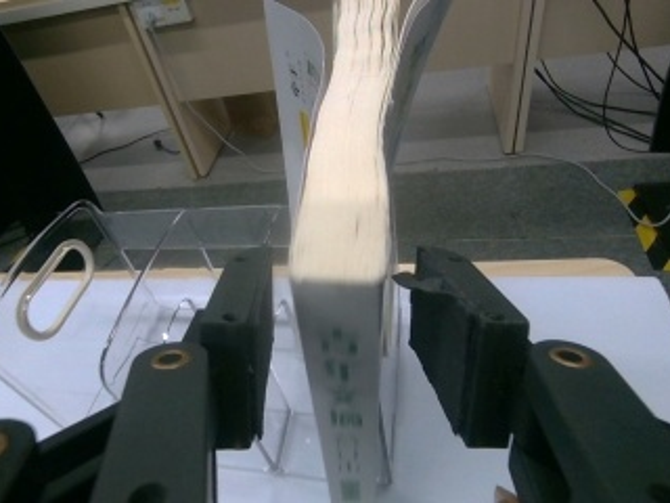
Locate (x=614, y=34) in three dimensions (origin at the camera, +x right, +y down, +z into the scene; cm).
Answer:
(78.6, -61.2, 133.4)

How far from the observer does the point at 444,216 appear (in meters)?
1.475

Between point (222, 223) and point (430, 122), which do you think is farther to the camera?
point (430, 122)

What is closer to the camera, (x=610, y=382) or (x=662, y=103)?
(x=610, y=382)

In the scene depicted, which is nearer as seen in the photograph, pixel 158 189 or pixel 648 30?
pixel 648 30

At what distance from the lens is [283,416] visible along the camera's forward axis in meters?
0.341

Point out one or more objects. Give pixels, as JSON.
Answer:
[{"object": "book", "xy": [346, 210]}, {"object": "acrylic holder", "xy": [101, 304]}]

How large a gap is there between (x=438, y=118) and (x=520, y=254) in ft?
2.672

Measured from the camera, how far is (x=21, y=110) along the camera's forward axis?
1.338 m

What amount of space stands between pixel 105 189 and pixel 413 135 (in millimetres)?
1312

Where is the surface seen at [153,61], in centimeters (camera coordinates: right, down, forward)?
(-61.5, -64.3, 149.9)

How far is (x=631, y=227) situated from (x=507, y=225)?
323mm

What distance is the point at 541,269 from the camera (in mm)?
429

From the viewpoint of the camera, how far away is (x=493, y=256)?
4.354 ft

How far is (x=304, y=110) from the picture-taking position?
0.223m

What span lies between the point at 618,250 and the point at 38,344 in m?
1.384

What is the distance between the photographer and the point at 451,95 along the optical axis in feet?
6.679

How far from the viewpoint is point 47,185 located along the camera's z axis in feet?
4.907
